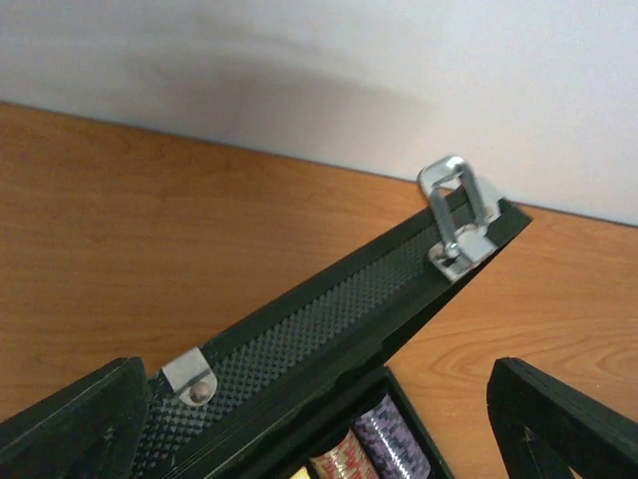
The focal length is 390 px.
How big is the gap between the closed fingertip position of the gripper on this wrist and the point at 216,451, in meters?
0.032

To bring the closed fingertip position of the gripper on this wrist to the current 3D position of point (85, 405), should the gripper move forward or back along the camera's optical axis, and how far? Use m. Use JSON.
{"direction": "back", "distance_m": 0.024}

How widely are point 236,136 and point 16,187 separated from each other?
0.180m

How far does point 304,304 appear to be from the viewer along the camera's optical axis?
12.4cm

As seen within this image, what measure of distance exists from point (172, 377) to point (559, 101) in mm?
370

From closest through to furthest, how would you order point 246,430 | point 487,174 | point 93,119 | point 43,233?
1. point 246,430
2. point 43,233
3. point 93,119
4. point 487,174

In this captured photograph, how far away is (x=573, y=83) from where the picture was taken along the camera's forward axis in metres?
0.311

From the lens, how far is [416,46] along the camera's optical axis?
0.906 feet

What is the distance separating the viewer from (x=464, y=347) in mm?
405

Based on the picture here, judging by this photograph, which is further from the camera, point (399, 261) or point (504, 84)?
point (504, 84)

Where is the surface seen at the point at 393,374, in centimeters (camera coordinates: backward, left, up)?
(-34.0, -6.8, -11.6)

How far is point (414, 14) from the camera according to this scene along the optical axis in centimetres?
25.5

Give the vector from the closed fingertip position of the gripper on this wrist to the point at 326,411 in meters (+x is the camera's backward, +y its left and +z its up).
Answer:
(-0.206, -0.008, -0.097)

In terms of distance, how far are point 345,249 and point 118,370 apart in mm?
311

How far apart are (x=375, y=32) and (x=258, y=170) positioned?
16.4 centimetres

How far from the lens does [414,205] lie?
43.4 centimetres

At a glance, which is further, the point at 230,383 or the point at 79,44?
the point at 79,44

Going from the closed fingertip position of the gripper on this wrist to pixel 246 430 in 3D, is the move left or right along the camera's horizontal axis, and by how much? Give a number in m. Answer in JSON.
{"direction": "left", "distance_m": 0.019}

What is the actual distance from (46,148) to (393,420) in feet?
1.167

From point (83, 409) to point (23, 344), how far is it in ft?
0.865

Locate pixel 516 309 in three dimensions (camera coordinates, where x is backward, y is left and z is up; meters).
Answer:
(-0.445, -0.232, -0.078)

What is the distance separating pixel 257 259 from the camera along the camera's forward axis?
13.80 inches

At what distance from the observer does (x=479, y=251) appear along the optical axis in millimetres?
143

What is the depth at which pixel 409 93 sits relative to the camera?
12.48 inches

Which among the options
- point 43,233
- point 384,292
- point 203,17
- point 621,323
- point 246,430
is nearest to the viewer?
point 246,430

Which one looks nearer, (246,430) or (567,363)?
(246,430)

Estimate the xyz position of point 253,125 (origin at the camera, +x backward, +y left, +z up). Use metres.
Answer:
(-0.348, 0.055, 0.104)
